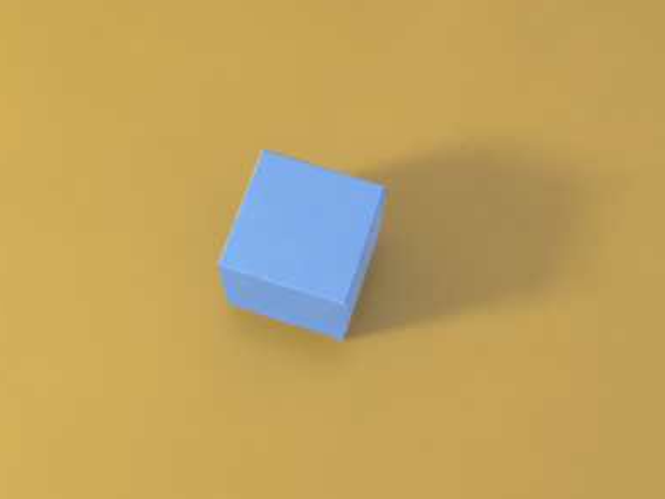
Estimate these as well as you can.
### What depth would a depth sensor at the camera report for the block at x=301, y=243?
267 millimetres

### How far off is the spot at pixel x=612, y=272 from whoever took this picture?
301 millimetres

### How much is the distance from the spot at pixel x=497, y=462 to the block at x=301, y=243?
78 millimetres

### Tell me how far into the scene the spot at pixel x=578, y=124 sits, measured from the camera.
316 millimetres

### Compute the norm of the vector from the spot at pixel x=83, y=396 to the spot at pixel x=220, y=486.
44 millimetres

